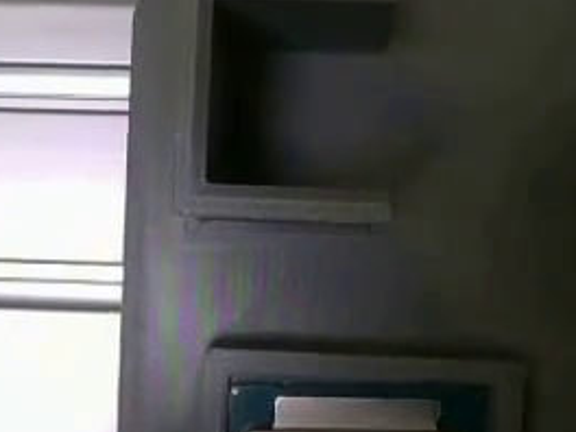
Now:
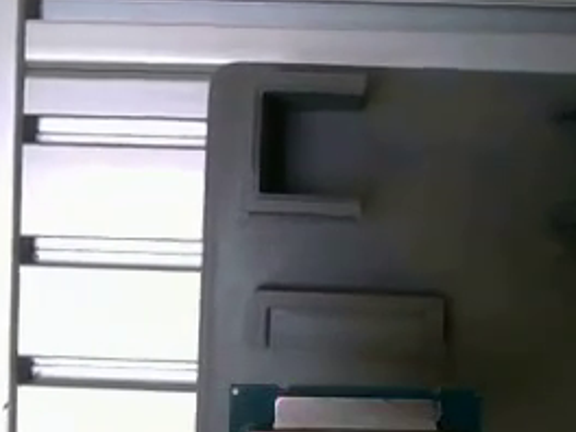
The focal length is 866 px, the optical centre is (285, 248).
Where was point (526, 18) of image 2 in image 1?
out of view
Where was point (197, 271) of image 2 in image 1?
[115, 311]
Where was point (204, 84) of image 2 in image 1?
[126, 10]
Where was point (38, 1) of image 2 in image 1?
out of view
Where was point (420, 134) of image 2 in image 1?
[480, 88]
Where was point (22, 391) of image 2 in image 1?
out of view
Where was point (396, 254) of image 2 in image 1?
[441, 284]
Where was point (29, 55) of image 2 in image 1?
out of view
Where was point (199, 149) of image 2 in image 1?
[120, 115]
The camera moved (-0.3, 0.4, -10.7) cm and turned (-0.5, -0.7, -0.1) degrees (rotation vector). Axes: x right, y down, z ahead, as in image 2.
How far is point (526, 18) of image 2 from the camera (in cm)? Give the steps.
Same point in image 1: out of view, so can't triangulate
Estimated depth ≈ 27.5 cm
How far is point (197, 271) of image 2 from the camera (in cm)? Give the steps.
Same point in image 1: (115, 311)
Lens distortion: small
With the camera's turn undone = (115, 311) rotated by (0.5, 0.7, 0.1) degrees = (126, 303)
Disparity in x = 126 - 197 = -71 px
Pixels from centre = 126 - 285 = -159 px
Depth = (focal length × move right - pixels from centre × move ahead) / disparity = (866 × (-0.3) - (-159) × (-10.7)) / (-71) = (-259.8 - 1701.3) / (-71) = -1961.1 / (-71) = 27.6 cm
